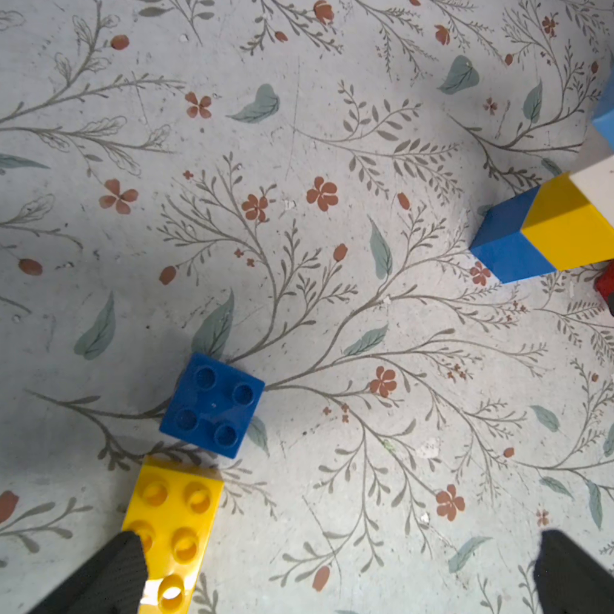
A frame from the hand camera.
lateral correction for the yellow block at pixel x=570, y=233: right
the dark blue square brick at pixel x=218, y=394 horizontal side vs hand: left
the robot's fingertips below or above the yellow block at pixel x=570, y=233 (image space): below
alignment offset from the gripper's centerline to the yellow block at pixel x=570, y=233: 0.108 metres right, then 0.037 metres up
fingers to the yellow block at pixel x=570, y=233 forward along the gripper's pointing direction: 0.122 metres
